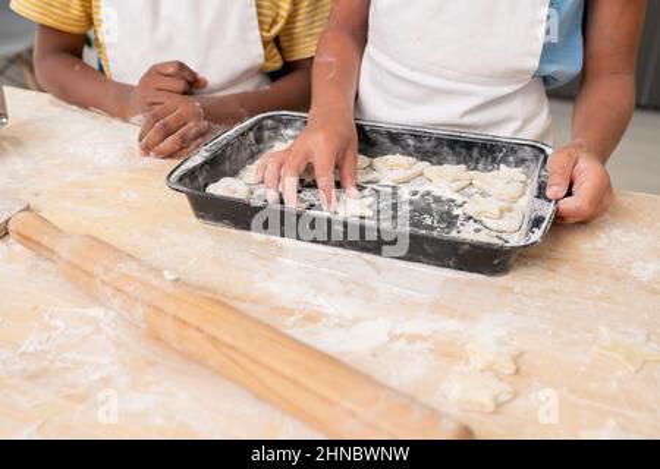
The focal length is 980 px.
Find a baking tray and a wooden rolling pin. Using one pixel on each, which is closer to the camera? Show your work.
Baking tray: at (382, 233), depth: about 85.3 cm
Wooden rolling pin: at (238, 343), depth: about 71.3 cm
Depths: 71.3 < 85.3
Closer: wooden rolling pin
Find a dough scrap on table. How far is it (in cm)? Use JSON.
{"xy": [477, 392], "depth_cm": 72.1}
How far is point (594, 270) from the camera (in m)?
0.864
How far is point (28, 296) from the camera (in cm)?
81.7
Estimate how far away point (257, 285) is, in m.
0.837
